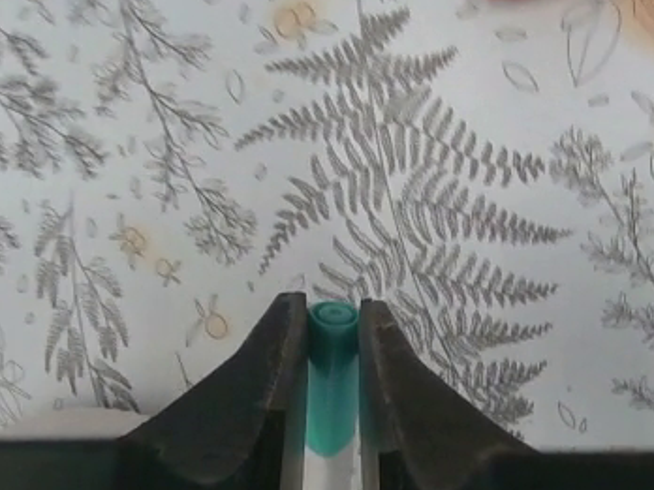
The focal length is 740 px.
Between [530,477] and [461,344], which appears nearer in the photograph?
[530,477]

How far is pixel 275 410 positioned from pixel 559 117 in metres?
0.166

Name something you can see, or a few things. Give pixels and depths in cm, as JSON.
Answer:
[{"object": "teal-tipped white pen", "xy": [331, 398], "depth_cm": 14.8}]

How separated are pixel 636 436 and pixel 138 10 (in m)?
0.216

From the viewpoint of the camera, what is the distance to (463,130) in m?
0.231

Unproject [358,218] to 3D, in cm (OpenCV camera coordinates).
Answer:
(1.0, -0.9, 24.3)

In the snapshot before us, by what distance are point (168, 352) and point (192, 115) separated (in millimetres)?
85

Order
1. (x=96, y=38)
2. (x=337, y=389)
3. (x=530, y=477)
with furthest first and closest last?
(x=96, y=38) → (x=337, y=389) → (x=530, y=477)

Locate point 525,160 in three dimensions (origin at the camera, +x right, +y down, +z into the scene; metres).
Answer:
(0.062, -0.026, 0.228)

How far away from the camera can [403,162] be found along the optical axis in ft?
0.778

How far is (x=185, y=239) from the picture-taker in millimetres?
258

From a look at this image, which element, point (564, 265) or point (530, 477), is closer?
point (530, 477)

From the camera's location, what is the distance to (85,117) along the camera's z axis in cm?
25.9

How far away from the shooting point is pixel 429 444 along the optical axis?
0.256ft

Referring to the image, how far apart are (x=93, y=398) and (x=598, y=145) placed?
200 mm

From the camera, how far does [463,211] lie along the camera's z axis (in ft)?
0.772

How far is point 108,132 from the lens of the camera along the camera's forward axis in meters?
0.258

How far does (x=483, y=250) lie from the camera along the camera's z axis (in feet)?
0.774
